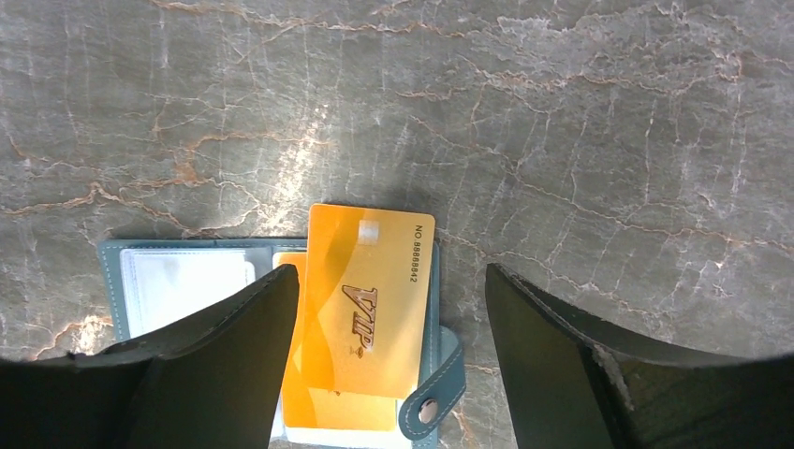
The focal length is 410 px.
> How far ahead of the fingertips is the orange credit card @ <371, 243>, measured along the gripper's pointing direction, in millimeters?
roughly 22 mm
